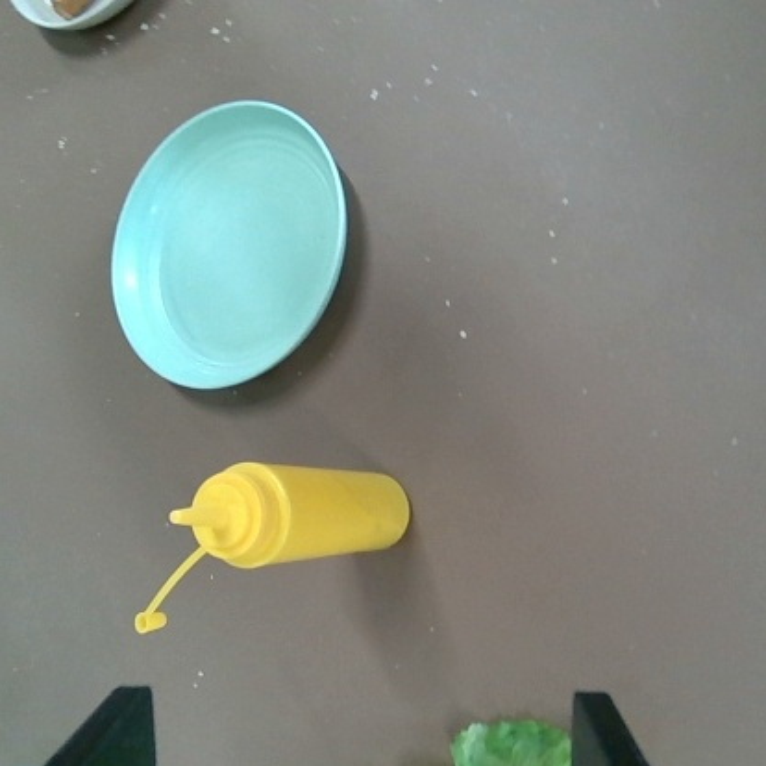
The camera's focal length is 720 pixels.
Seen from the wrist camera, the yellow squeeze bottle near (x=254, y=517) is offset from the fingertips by 5.7 cm left.
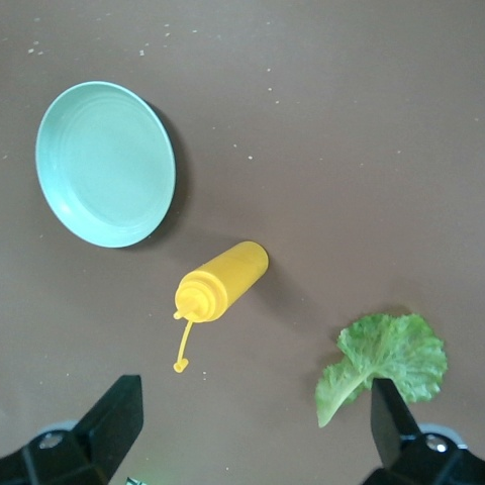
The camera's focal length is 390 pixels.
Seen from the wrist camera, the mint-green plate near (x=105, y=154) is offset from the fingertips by 21.5 cm left.
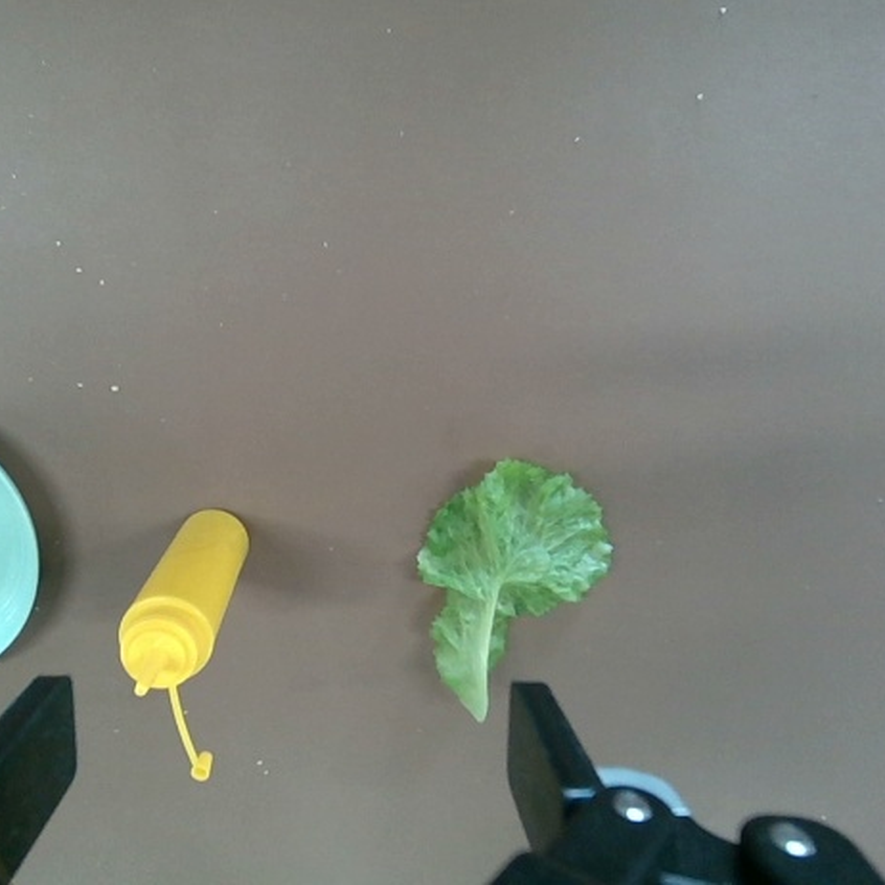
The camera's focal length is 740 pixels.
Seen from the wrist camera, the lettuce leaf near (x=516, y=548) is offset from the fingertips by 12.2 cm right.
